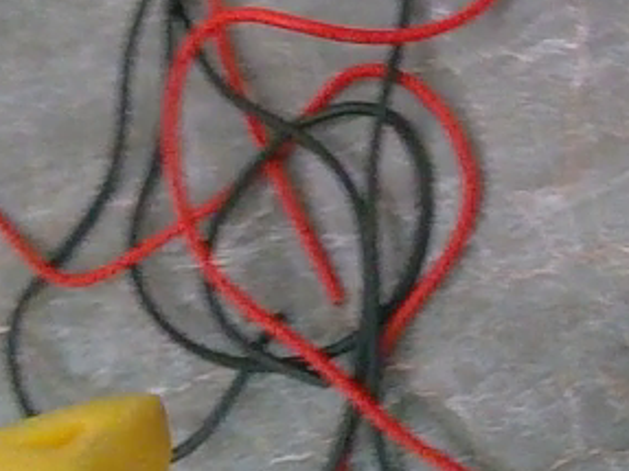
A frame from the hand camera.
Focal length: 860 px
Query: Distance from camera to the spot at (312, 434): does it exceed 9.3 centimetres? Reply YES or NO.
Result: YES
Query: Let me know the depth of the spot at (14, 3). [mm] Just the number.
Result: 278
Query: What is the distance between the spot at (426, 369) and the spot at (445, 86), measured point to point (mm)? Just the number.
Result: 66
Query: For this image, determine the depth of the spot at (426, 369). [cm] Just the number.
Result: 20.1
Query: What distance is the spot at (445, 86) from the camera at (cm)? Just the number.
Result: 19.9
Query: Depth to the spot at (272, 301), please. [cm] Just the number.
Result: 22.4
